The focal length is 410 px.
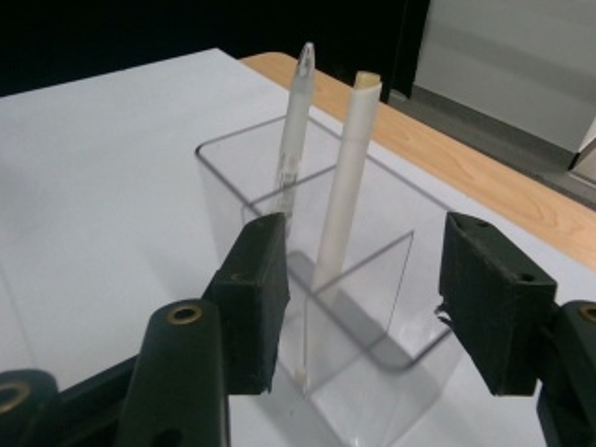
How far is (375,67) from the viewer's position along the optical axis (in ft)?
4.113

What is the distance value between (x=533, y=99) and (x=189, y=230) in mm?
1548

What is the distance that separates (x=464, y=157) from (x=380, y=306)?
0.259 m

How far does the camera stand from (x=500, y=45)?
56.56 inches

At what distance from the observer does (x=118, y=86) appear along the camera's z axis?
45.4cm

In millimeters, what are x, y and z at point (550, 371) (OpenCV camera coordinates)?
(45, 26, 68)

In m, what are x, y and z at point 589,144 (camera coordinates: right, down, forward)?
(1.109, -0.302, 1.450)

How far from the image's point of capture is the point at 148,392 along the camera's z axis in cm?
5.4

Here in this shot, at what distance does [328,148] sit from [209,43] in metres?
0.850

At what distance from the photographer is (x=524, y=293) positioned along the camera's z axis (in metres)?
0.068

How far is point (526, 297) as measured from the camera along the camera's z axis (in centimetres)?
6.8

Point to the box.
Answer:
(243,187)

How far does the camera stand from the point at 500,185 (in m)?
0.362

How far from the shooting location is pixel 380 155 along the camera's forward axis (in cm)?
36.0

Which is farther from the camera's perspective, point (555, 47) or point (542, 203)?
point (555, 47)

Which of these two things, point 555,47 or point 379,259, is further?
point 555,47

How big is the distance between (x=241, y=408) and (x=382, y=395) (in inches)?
3.70

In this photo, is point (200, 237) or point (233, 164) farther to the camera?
point (200, 237)
